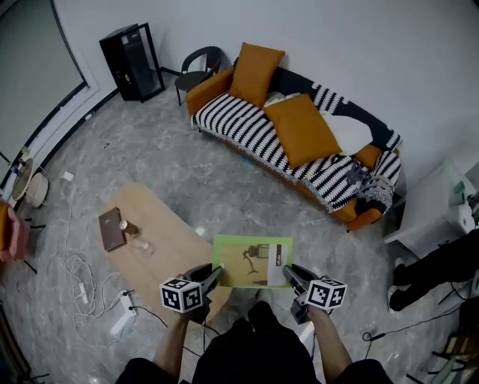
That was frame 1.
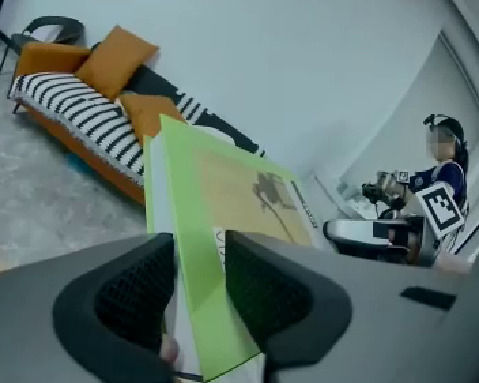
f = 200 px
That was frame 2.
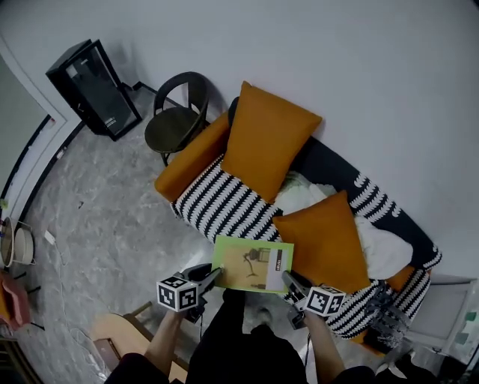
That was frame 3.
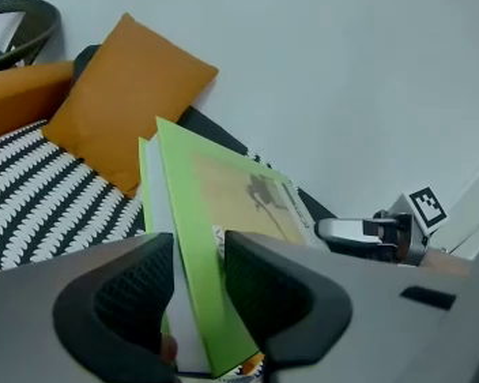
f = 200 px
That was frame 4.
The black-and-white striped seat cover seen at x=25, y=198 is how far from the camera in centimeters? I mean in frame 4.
35.7 cm.
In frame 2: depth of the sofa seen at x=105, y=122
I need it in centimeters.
92.0 cm.
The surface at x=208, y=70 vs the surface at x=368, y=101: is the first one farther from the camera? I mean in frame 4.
No.
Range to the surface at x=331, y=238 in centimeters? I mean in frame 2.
25.4 cm.
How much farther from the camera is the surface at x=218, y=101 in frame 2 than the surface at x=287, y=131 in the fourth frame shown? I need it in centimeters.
56.9 cm.
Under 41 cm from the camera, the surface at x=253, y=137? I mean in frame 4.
No.
